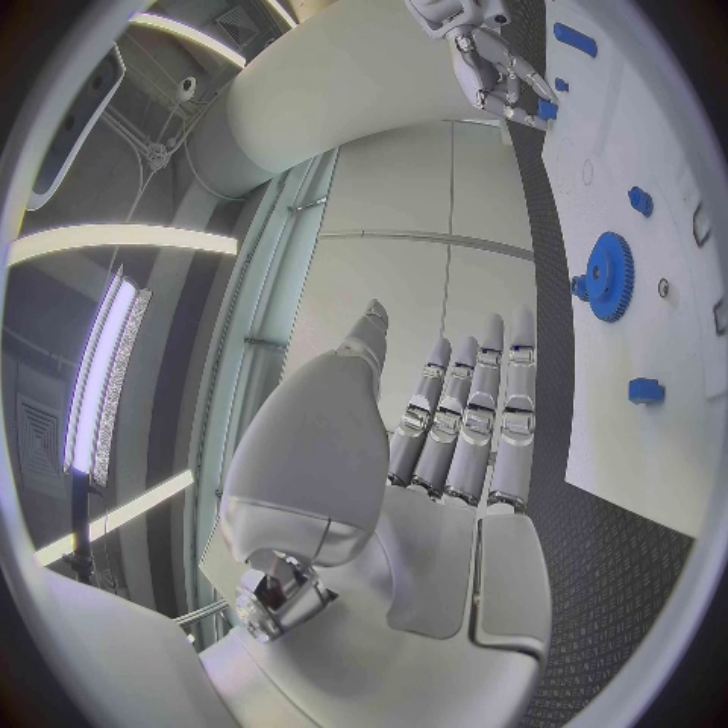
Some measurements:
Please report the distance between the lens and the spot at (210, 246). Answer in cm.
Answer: Around 109.9 cm.
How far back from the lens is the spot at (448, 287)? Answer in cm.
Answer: Around 83.3 cm.
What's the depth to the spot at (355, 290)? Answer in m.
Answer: Around 0.998 m.
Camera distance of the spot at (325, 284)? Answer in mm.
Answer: Around 1071 mm.
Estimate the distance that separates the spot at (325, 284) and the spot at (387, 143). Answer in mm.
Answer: Around 877 mm.
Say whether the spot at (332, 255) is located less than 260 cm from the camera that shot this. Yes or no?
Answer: Yes.
